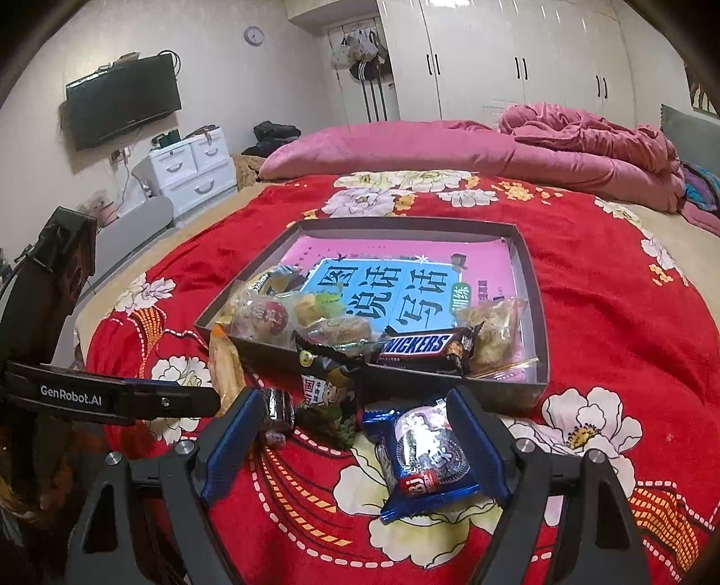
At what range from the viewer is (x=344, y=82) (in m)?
2.487

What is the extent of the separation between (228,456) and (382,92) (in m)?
3.584

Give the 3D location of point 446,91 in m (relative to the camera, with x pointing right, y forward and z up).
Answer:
(0.802, 1.782, 2.016)

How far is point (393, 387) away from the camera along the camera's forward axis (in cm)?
18.0

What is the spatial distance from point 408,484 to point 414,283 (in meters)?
0.198

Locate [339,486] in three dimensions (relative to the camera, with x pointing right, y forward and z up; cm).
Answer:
(-1.0, 14.4, -10.4)

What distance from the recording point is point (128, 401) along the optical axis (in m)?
0.084

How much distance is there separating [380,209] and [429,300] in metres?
0.233

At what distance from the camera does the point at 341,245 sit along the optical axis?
0.360 m

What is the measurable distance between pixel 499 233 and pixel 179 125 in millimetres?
2076

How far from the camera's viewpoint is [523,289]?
22.9 cm

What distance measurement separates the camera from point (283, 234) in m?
0.361

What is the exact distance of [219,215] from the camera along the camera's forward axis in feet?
2.125

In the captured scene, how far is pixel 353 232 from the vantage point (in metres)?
0.367

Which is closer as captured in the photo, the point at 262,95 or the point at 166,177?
the point at 166,177

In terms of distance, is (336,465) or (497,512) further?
(336,465)

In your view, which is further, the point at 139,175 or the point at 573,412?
the point at 139,175

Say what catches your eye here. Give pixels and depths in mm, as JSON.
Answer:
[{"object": "blue cookie pack", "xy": [427, 459], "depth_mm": 129}, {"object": "black pack", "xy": [330, 396], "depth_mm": 158}, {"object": "small dark candy", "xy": [276, 407], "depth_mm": 178}]
